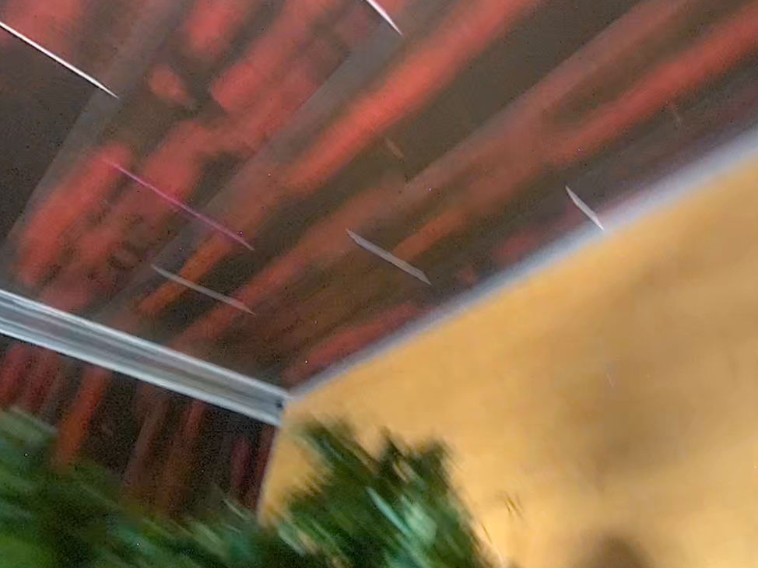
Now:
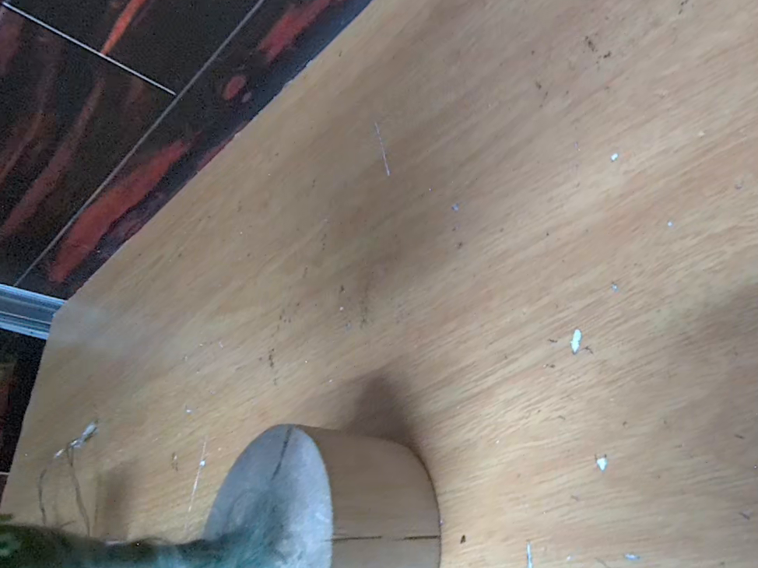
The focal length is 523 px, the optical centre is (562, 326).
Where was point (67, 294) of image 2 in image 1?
[292, 391]
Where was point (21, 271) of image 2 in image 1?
[273, 374]
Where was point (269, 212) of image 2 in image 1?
[504, 383]
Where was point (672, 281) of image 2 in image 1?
out of view
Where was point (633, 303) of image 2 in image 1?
out of view
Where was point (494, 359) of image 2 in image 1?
[708, 546]
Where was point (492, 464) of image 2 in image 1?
out of view
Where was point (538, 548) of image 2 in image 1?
out of view
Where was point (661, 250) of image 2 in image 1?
out of view
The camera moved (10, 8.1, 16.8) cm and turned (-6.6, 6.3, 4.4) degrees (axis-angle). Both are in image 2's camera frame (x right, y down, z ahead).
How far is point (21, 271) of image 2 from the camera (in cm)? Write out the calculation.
In image 1: (273, 374)
Lens distortion: small
Corrected for the turn = (273, 374) rotated by (6.6, -6.3, -4.4) degrees = (198, 341)
Disparity in x = 198 - 21 = 177 px
Pixels from centre = 198 - 562 = -364 px
Depth = (focal length * move right - pixels from centre * move ahead) / disparity = (523 * 10 - (-364) * 16.8) / 177 = (5230 - (-6115.2)) / 177 = 11345.2 / 177 = 64.1 cm
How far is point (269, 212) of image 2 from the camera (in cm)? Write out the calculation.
In image 1: (504, 383)
Lens distortion: small
Corrected for the turn = (504, 383) rotated by (6.6, -6.3, -4.4) degrees = (448, 330)
Disparity in x = 448 - 269 = 179 px
Pixels from centre = 448 - 562 = -114 px
Depth = (focal length * move right - pixels from centre * move ahead) / disparity = (523 * 10 - (-114) * 16.8) / 179 = (5230 - (-1915.2)) / 179 = 7145.2 / 179 = 39.9 cm
